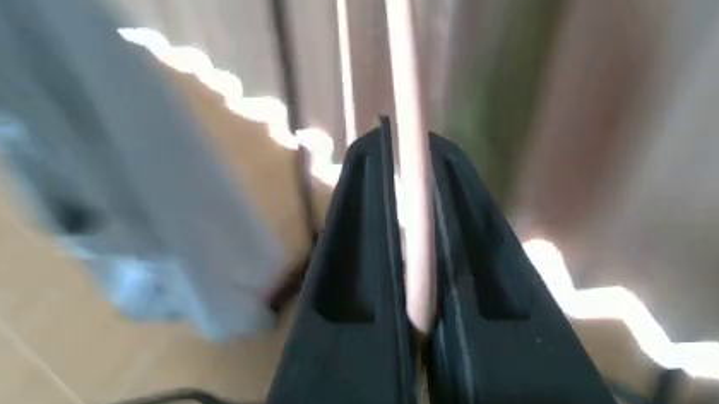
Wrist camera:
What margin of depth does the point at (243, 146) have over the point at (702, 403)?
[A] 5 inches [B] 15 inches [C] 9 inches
B
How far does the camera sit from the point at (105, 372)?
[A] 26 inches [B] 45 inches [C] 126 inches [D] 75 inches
B
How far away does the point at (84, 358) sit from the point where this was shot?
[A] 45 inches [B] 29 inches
A
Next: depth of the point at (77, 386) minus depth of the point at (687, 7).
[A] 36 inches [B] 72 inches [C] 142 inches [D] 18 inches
D
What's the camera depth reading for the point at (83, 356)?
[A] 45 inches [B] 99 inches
A
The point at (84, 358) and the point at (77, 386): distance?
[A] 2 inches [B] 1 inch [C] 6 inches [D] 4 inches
A
